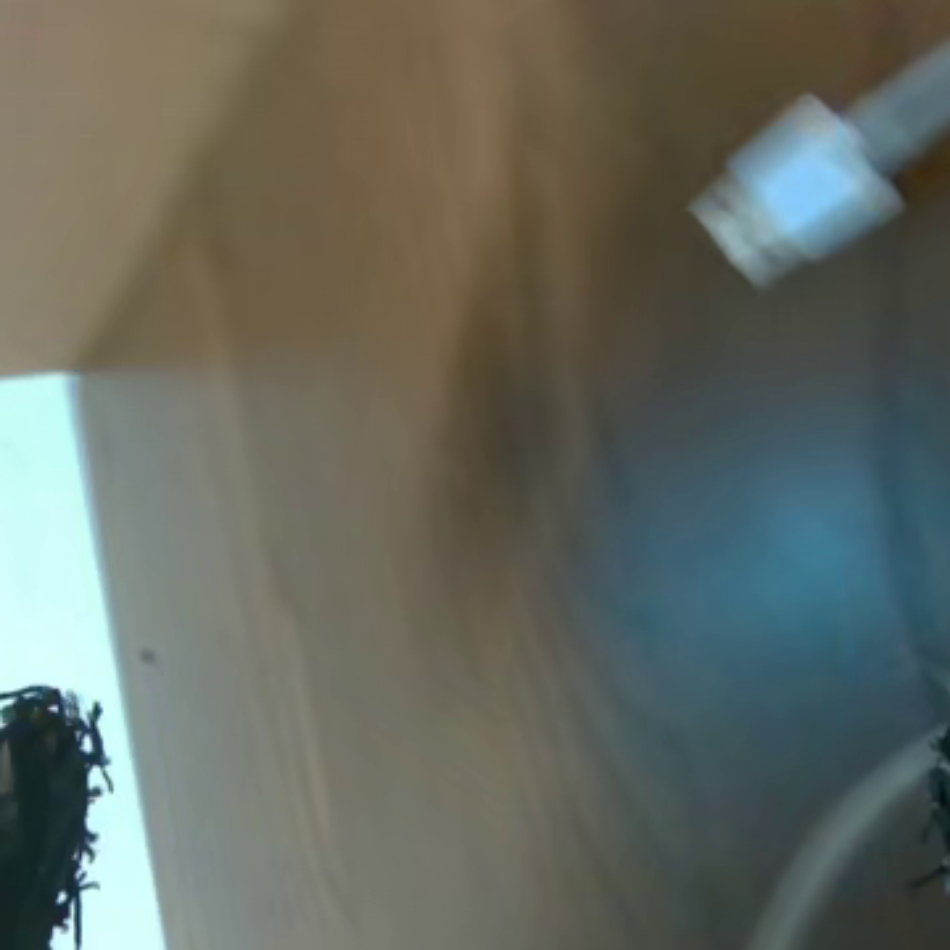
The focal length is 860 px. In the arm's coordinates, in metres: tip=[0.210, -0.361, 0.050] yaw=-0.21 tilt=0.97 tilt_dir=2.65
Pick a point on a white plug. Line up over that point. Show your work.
White plug: at (792, 193)
Going straight down, the gripper lands at: (818, 655)
Gap right in the image ≈ -0.009 m
Gap up in the image ≈ 0.068 m
Image right, in the arm's axes = (cos(yaw), sin(yaw)) = (cos(-0.21), sin(-0.21)) = (0.978, -0.208)
Image up, in the arm's axes = (-sin(yaw), cos(yaw)) = (0.208, 0.978)
Move = gap right × image right + gap up × image up = -0.009 × (0.978, -0.208) + 0.068 × (0.208, 0.978) = (0.005, 0.068) m
Goal = tip + move = (0.210, -0.361) + (0.005, 0.068) = (0.215, -0.293) m
Distance to move = √(0.005² + 0.068²) = 0.068 m
Lined up before moving (within 0.02 m)? 0.068 ≥ 0.02, so no
